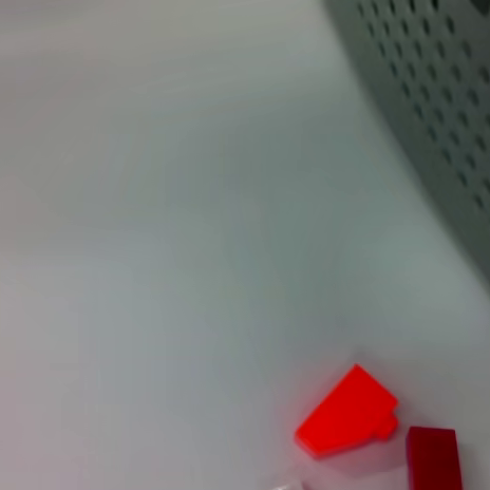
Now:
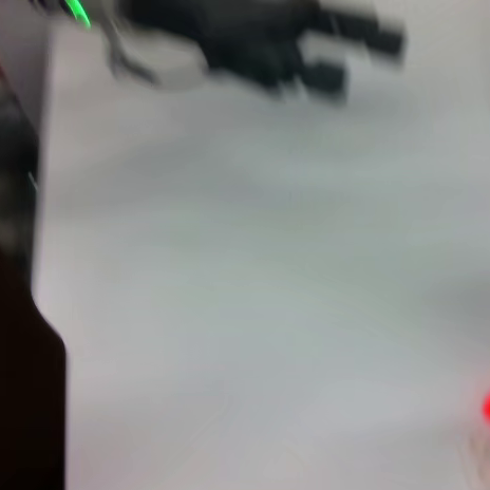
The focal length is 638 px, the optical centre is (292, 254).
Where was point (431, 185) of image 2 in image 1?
[198, 73]
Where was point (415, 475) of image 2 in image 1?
out of view
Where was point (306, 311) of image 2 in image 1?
[2, 313]
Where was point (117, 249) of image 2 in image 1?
out of view
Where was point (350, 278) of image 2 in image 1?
[75, 245]
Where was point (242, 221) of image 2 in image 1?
out of view
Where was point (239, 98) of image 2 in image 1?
out of view
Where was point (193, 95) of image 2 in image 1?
out of view
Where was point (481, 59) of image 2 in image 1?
out of view
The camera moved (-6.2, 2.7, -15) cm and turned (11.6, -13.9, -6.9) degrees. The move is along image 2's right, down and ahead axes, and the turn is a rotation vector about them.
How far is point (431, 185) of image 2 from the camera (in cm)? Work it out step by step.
Same point in image 1: (198, 73)
Lens distortion: small
Corrected for the turn = (198, 73) rotated by (-11.6, 13.9, 6.9) degrees = (368, 207)
Disparity in x = 368 - 431 = -63 px
Pixels from centre = 368 - 292 = 76 px
Depth = (focal length × move right - pixels from centre × move ahead) / disparity = (638 × (-6.2) - 76 × (-15)) / (-63) = (-3955.6 - (-1140)) / (-63) = -2815.6 / (-63) = 44.7 cm
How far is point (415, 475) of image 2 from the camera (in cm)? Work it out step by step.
Same point in image 1: out of view, so can't triangulate
Estimated depth ≈ 33.2 cm
